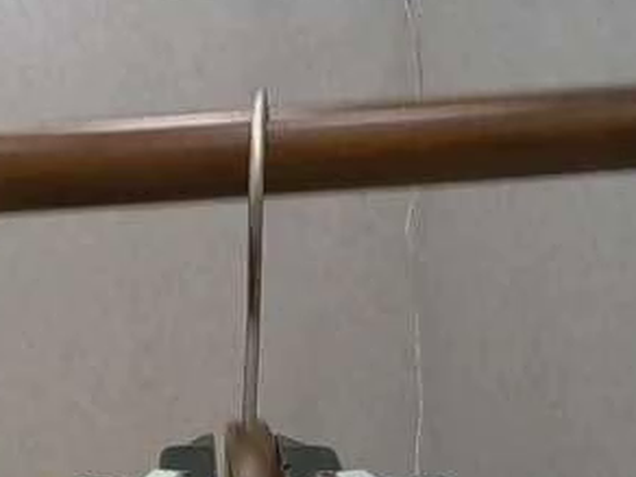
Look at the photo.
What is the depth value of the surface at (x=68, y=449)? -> 1.53 metres
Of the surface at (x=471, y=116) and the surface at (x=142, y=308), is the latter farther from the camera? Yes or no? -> Yes
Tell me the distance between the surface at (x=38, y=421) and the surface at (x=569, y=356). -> 0.94 metres
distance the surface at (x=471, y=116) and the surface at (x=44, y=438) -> 1.46 metres
